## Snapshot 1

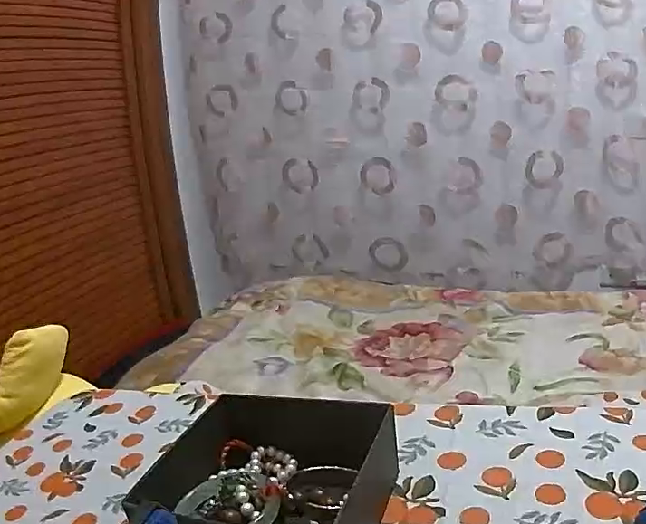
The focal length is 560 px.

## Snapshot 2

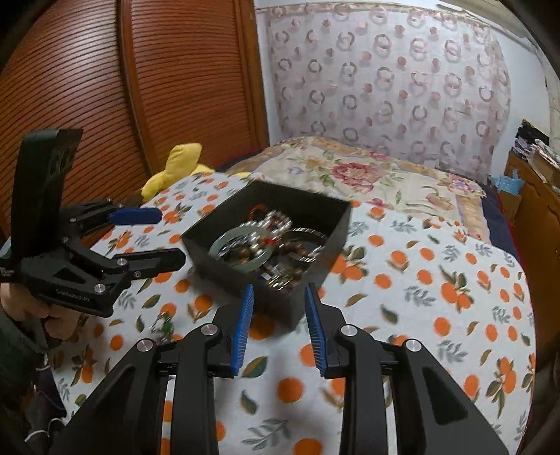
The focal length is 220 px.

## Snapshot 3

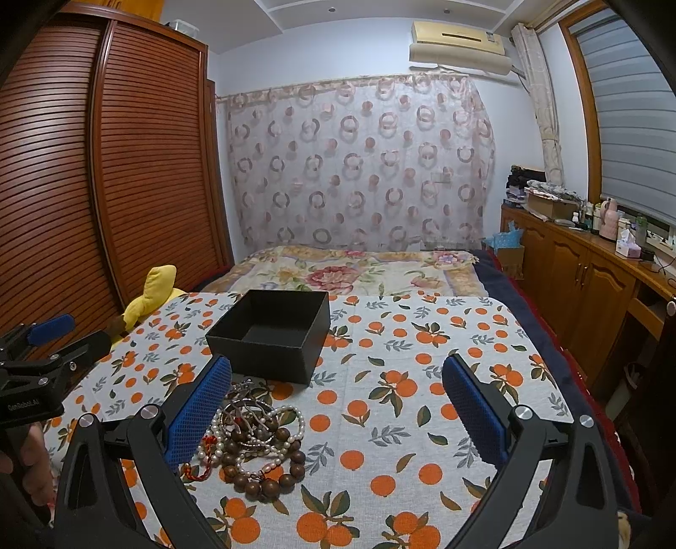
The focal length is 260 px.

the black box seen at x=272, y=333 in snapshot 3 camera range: 38 centimeters.
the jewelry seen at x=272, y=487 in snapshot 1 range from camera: 31 centimeters.
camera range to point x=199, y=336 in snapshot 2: 7 centimeters.
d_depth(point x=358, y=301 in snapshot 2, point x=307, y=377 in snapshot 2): 5 centimeters.
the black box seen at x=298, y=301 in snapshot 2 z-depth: 15 centimeters.
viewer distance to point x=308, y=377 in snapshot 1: 113 centimeters.
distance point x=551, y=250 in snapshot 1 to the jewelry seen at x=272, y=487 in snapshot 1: 198 centimeters.
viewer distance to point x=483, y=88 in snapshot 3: 147 centimeters.
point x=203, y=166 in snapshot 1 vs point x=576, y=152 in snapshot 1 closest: Point x=576, y=152 in snapshot 1.
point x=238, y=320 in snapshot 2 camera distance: 9 centimeters.
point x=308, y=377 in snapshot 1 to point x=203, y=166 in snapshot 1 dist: 154 centimeters.
